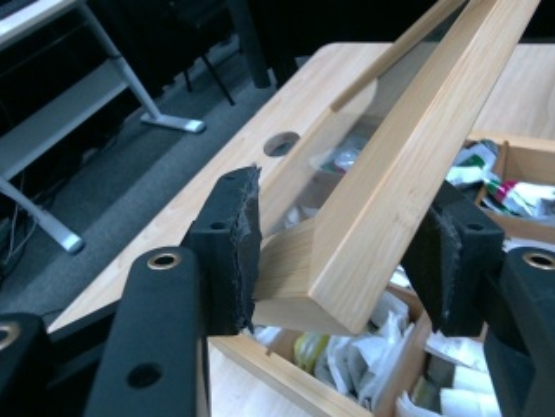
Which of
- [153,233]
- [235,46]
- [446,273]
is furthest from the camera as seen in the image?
[235,46]

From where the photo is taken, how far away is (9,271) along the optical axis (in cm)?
166.6

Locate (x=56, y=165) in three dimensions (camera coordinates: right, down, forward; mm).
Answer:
(-1145, -221, 2033)

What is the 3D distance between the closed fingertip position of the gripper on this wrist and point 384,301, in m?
0.134

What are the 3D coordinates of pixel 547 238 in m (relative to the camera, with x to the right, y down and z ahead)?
(0.159, 0.018, 0.210)

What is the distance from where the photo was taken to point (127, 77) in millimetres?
1959

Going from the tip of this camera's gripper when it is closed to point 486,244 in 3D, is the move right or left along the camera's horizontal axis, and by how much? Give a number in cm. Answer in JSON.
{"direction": "right", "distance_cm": 2.5}

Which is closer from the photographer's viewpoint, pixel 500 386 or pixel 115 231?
pixel 500 386

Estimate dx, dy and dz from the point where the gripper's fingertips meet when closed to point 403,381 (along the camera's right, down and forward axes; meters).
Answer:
(0.048, 0.088, 0.080)

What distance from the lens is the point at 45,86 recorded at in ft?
6.045

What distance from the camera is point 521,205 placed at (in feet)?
0.734

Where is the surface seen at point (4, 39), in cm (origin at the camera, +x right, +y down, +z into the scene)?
(-88.1, -54.8, 127.7)

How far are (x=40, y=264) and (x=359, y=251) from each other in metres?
1.864

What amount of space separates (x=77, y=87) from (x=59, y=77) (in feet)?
0.323

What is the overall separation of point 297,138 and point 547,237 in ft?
1.056

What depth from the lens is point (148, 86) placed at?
2.280m

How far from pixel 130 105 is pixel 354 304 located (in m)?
2.467

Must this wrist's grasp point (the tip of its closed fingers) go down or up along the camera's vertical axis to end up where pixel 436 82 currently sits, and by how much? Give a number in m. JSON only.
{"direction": "up", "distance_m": 0.037}

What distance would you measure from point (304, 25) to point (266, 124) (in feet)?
3.259

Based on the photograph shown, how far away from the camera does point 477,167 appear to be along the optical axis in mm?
263

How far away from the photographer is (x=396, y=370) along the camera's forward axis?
18.7 centimetres

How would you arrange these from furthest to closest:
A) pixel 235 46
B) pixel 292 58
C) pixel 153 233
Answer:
pixel 235 46
pixel 292 58
pixel 153 233

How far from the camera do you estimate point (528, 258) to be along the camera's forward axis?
0.225ft

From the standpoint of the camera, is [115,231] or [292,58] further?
[115,231]

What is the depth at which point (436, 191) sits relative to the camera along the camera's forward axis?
0.087 m

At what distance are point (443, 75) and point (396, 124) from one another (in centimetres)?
1.8

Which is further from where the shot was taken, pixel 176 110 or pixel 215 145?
pixel 176 110
